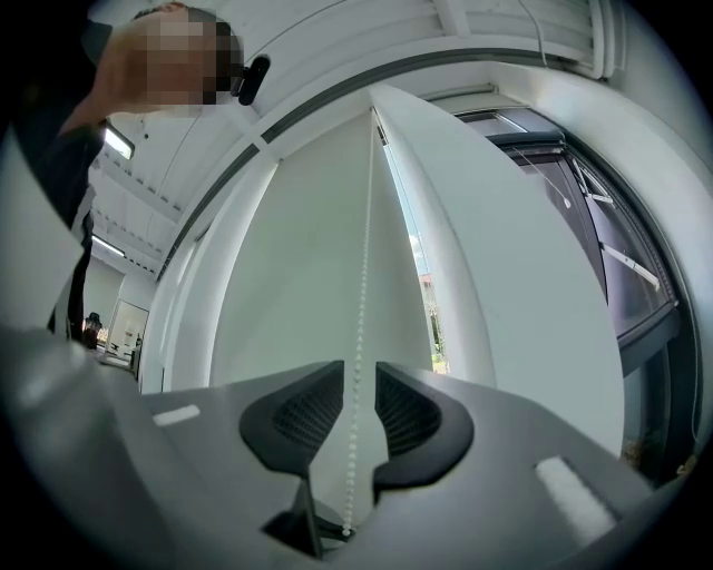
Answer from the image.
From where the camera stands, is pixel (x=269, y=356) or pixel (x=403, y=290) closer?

pixel (x=403, y=290)

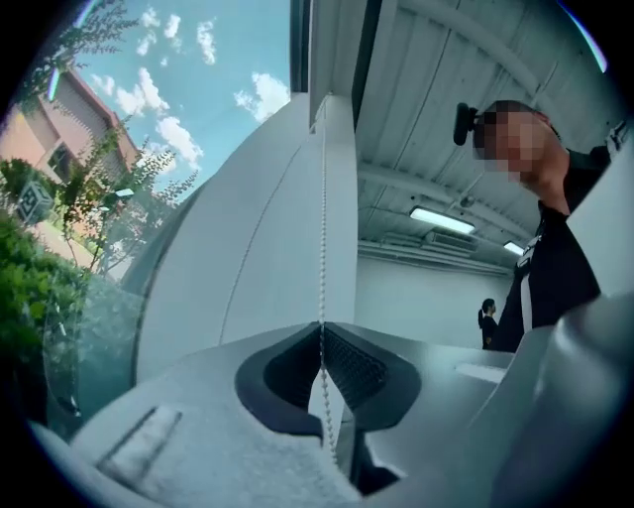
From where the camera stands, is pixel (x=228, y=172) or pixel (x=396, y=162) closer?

pixel (x=228, y=172)

